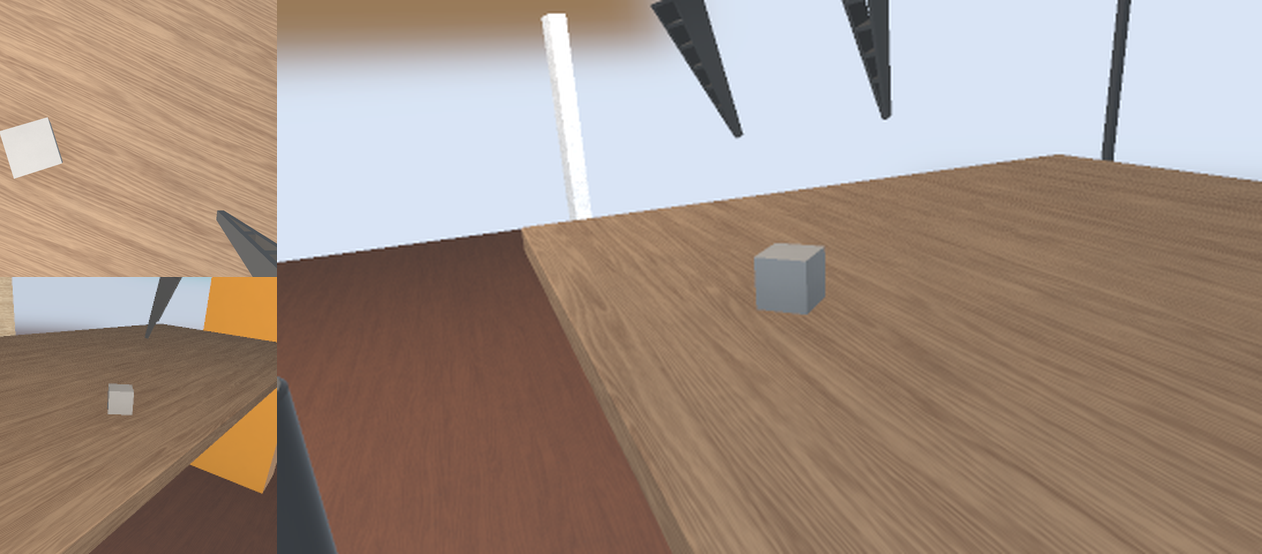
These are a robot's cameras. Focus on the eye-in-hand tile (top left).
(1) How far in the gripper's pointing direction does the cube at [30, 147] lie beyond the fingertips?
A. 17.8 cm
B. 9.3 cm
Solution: B
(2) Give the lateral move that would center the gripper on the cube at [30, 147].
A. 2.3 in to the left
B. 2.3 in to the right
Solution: A
